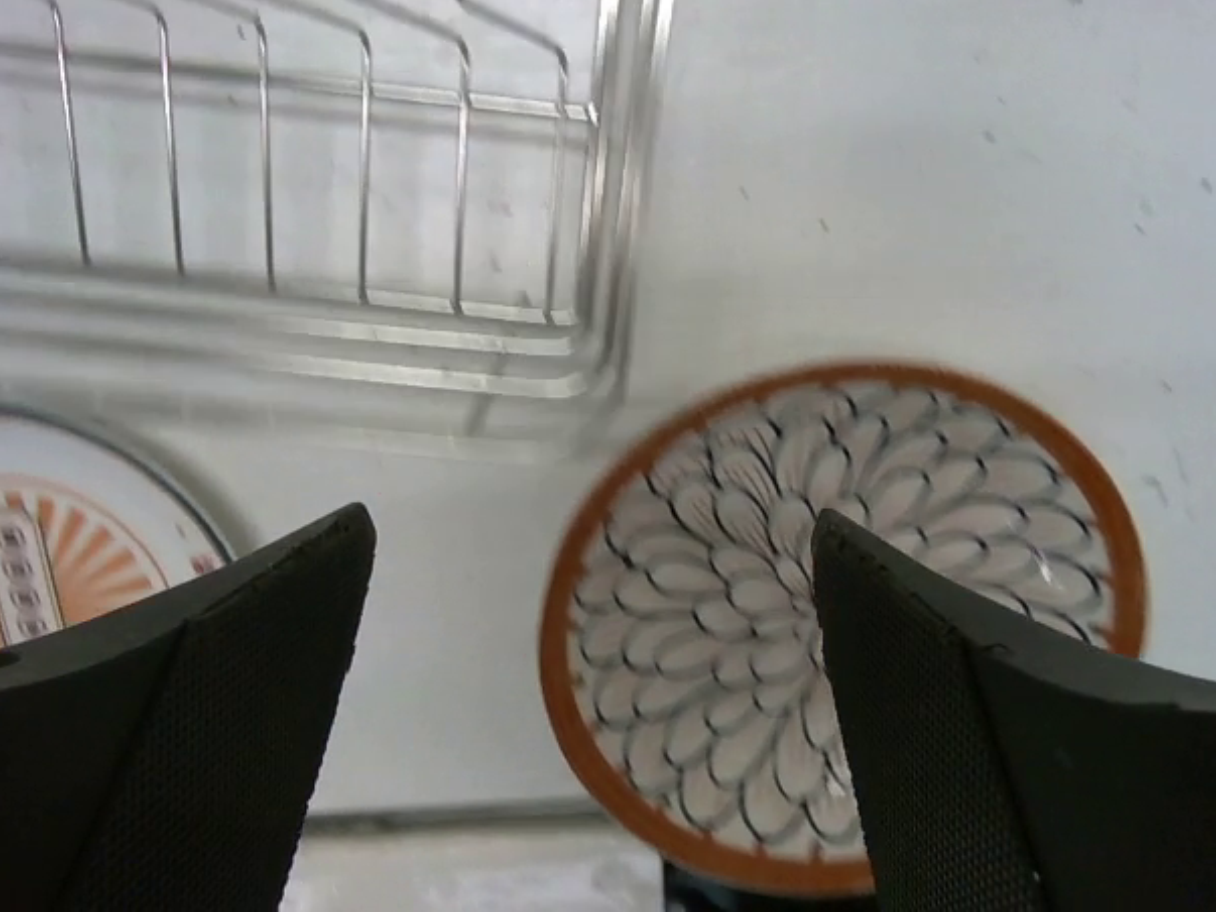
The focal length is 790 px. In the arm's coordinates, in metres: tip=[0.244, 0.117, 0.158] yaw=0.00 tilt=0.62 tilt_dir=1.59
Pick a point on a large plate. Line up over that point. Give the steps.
Large plate: pixel (718, 620)
Where the gripper would land: (612, 382)
Error right in the image ≈ 0.040 m
Error up in the image ≈ -0.085 m
Image right, in the arm's axes = (cos(yaw), sin(yaw)) = (cos(0.00), sin(0.00)) = (1.000, 0.000)
Image up, in the arm's axes = (-sin(yaw), cos(yaw)) = (0.000, 1.000)
Move = error right × image right + error up × image up = 0.040 × (1.000, 0.000) + (-0.085) × (0.000, 1.000) = (0.040, -0.085) m
New position = tip + move = (0.244, 0.117) + (0.040, -0.085) = (0.284, 0.032) m
Length of the move = √(0.040² + (-0.085)²) = 0.094 m
Lined up before moving (within 0.02 m)? 0.094 ≥ 0.02, so no
